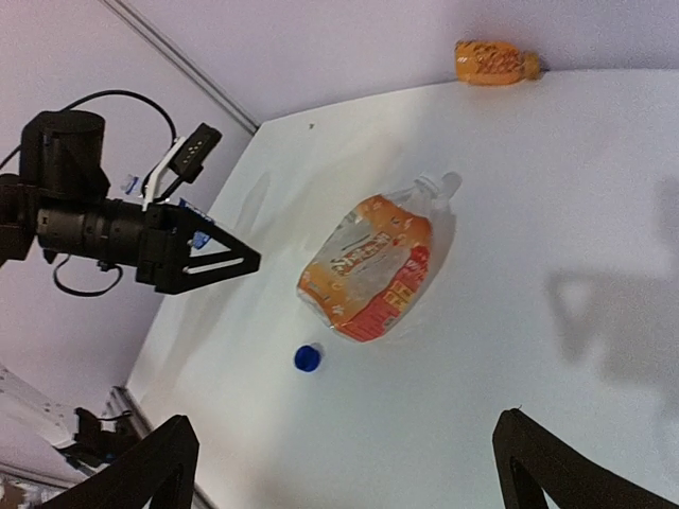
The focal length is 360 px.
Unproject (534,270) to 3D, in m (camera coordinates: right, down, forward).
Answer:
(0.183, 0.017, 0.310)

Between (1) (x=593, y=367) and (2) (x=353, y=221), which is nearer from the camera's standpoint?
(1) (x=593, y=367)

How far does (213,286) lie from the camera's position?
61.3cm

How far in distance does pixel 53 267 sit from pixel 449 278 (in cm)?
72.6

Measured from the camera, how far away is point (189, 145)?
29.2cm

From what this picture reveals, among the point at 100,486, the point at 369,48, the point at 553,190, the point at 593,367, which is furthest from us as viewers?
the point at 369,48

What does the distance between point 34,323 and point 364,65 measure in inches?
32.25

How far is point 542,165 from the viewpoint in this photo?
1.154 ft

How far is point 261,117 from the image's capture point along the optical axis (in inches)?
33.76

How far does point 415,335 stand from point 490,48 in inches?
15.08

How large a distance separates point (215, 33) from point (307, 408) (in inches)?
27.51

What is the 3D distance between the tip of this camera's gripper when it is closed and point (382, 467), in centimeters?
25.9

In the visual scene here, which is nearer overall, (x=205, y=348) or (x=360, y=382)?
(x=360, y=382)

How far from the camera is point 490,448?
25.6cm

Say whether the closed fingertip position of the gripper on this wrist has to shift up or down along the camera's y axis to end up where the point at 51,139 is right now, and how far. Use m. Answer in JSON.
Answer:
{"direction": "up", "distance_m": 0.139}

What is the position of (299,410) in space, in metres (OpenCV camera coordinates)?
(-0.047, 0.180, 0.386)

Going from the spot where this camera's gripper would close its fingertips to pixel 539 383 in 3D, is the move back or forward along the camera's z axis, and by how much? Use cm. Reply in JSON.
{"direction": "forward", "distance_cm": 16.7}

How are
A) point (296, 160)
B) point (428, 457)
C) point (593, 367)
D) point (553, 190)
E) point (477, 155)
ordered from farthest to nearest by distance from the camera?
1. point (296, 160)
2. point (477, 155)
3. point (553, 190)
4. point (428, 457)
5. point (593, 367)

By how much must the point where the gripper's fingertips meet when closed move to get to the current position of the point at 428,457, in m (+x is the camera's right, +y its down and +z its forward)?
(0.077, 0.130, 0.189)

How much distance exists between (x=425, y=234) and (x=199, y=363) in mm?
410

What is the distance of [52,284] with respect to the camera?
1.880ft

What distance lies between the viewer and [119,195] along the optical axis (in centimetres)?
67.8

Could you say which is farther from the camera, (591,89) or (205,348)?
(205,348)

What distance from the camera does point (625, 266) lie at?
254 millimetres

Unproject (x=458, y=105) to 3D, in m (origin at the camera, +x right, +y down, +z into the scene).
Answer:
(0.170, -0.213, 0.474)

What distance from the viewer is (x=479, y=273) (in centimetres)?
34.3

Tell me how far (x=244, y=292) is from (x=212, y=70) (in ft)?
1.78
